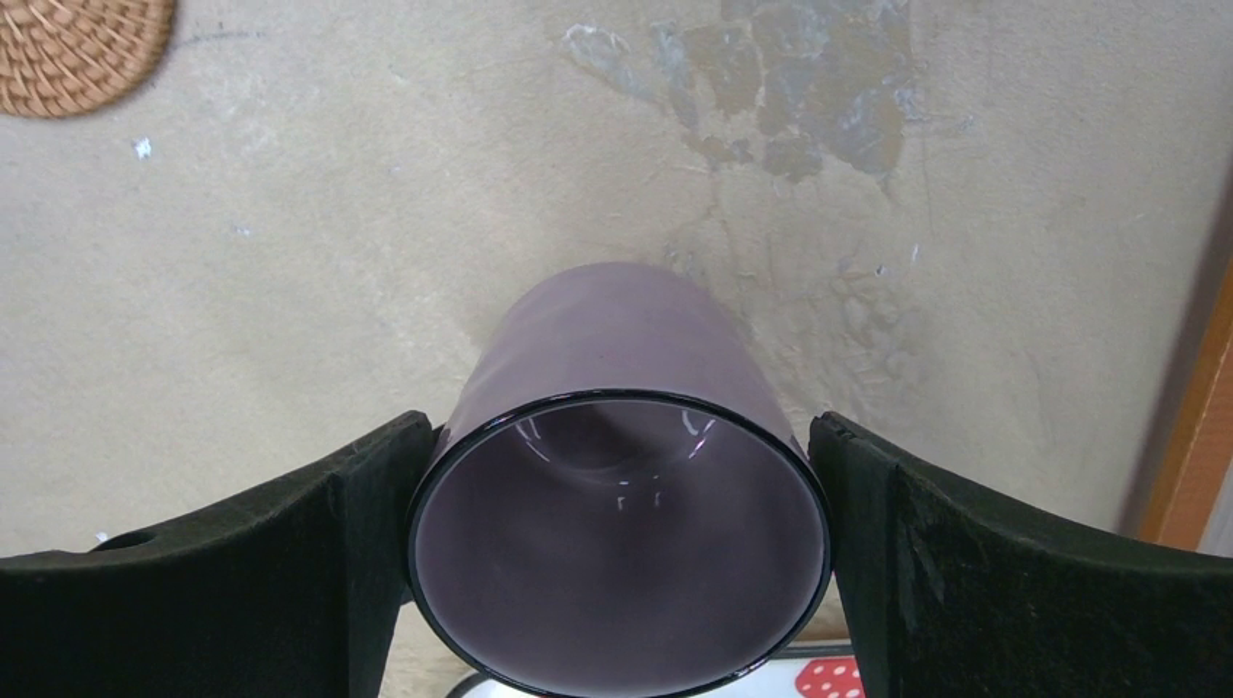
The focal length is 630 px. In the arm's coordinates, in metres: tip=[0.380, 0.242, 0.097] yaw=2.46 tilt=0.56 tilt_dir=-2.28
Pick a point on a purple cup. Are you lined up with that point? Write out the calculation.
Purple cup: pixel (618, 544)
Going straight down, the gripper lands at: (619, 323)
Offset right in the image ≈ -0.001 m
Offset up in the image ≈ -0.039 m
Image right, in the arm's axes = (cos(yaw), sin(yaw)) = (cos(2.46), sin(2.46)) = (-0.777, 0.630)
Image up, in the arm's axes = (-sin(yaw), cos(yaw)) = (-0.630, -0.777)
Move = offset right × image right + offset up × image up = -0.001 × (-0.777, 0.630) + (-0.039) × (-0.630, -0.777) = (0.025, 0.030) m
New position = tip + move = (0.380, 0.242) + (0.025, 0.030) = (0.405, 0.272) m
Length of the move = √(0.025² + 0.030²) = 0.039 m
Lined up (within 0.02 m)? 0.039 ≥ 0.02, so no
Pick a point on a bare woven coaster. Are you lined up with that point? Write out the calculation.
Bare woven coaster: pixel (79, 44)
Going straight down, the gripper lands at: (619, 323)
Offset right in the image ≈ -0.162 m
Offset up in the image ≈ 0.090 m
Image right, in the arm's axes = (cos(yaw), sin(yaw)) = (cos(2.46), sin(2.46)) = (-0.777, 0.630)
Image up, in the arm's axes = (-sin(yaw), cos(yaw)) = (-0.630, -0.777)
Move = offset right × image right + offset up × image up = -0.162 × (-0.777, 0.630) + 0.090 × (-0.630, -0.777) = (0.069, -0.172) m
New position = tip + move = (0.380, 0.242) + (0.069, -0.172) = (0.449, 0.070) m
Length of the move = √(0.069² + (-0.172)²) = 0.185 m
Lined up (within 0.02 m)? 0.185 ≥ 0.02, so no
